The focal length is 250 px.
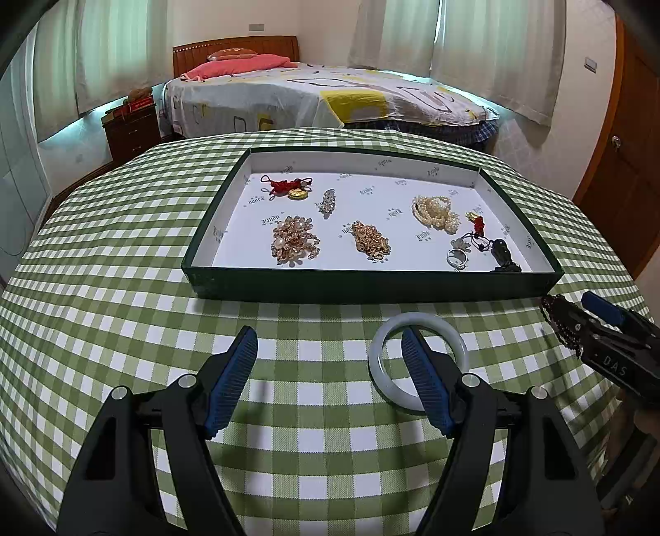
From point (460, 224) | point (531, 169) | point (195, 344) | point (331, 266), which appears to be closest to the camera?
point (195, 344)

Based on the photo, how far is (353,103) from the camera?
1.726 ft

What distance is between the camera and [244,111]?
69.5 centimetres

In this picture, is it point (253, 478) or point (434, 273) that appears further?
point (434, 273)

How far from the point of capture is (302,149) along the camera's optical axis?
29.5 centimetres

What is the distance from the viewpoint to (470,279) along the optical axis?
163mm

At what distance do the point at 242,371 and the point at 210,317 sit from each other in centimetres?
8.5

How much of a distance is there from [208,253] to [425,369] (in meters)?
0.177

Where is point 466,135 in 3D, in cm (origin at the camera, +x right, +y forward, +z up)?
(69.6, 104.5, 66.6)

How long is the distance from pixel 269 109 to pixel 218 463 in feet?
2.468

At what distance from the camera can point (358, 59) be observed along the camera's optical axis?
1607 mm

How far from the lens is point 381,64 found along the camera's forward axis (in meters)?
1.489

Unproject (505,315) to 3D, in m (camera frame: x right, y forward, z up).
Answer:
(0.150, 0.178, -0.042)

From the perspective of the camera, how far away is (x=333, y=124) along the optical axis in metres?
0.510

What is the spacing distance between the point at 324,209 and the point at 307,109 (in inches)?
15.68

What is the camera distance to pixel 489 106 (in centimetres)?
118.1

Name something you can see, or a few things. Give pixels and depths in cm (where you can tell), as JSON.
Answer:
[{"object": "dark green tray", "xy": [371, 285], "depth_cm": 16.2}, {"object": "white bangle", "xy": [377, 355]}]

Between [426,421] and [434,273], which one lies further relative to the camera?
[434,273]
